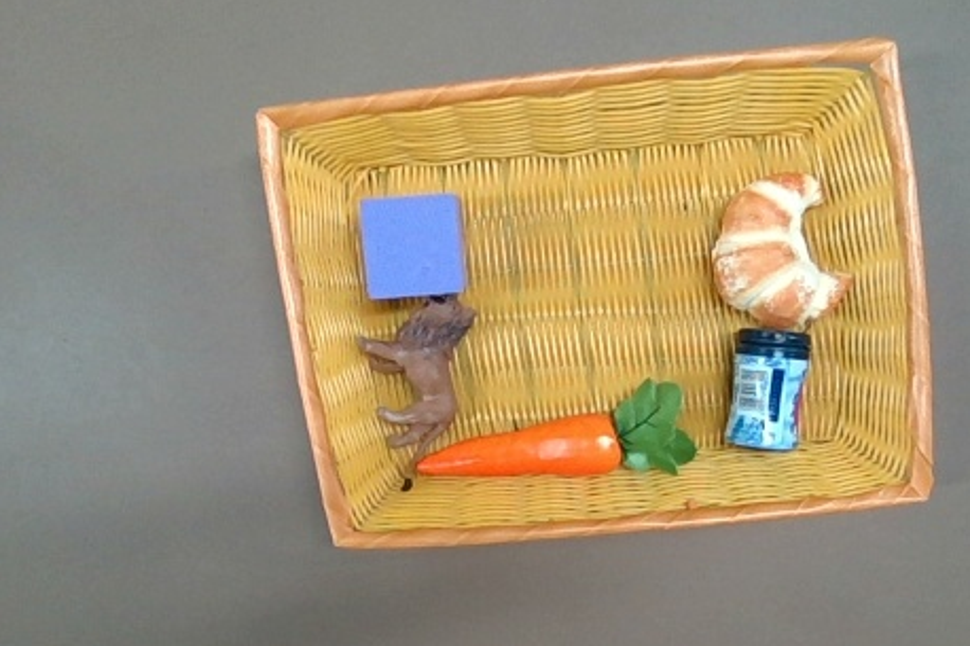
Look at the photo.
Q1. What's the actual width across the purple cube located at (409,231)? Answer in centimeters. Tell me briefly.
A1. That'd be about 6.2 centimeters.

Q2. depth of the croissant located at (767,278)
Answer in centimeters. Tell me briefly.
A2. Roughly 51.8 centimeters from the viewpoint.

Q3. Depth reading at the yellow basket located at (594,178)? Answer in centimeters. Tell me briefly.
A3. Looks like 55.7 centimeters.

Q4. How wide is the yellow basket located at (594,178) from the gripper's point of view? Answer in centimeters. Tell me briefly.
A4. I'd estimate 39.2 centimeters.

